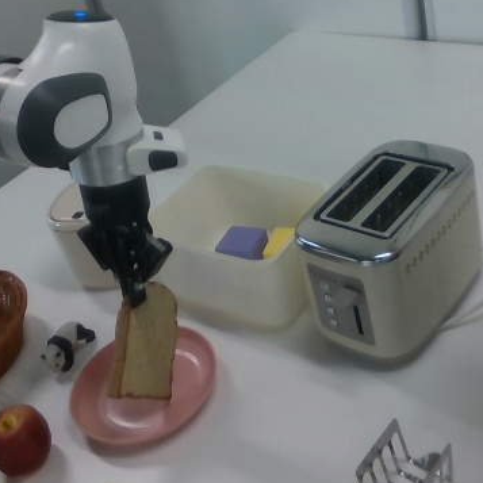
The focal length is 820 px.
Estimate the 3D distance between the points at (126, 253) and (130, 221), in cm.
4.9
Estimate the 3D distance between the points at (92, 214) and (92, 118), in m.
0.15
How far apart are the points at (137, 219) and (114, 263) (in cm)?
8.4
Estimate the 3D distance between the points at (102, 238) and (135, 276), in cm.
6.1
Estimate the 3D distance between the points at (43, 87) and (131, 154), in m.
0.14
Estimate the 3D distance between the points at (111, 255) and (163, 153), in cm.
15.5
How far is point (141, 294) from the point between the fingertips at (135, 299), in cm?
2.5
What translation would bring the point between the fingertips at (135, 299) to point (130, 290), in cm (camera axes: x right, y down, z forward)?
-0.3, -1.5, -2.2
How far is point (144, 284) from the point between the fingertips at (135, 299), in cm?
3.2
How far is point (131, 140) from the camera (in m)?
0.88
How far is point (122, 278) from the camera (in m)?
0.99
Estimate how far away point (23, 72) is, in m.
0.79
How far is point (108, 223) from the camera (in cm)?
91.9
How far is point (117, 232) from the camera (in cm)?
95.4
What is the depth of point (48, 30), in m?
0.82
